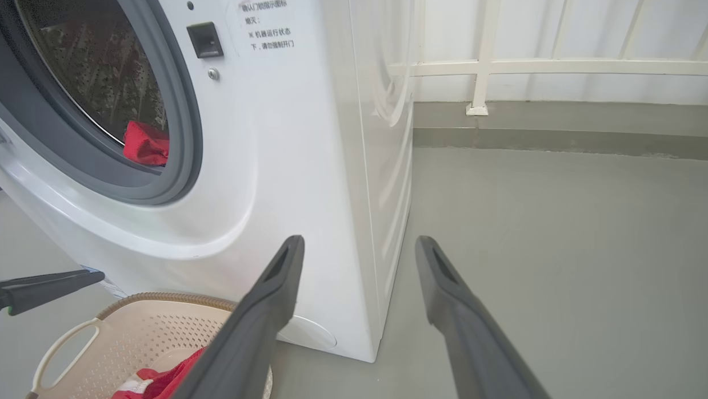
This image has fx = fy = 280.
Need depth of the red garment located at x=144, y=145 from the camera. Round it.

Close to 36 cm.

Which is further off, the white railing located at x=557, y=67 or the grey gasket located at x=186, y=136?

The white railing is farther.

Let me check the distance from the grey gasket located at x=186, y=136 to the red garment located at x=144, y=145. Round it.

Around 18 cm, point to point.

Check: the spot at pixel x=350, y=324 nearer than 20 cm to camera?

no

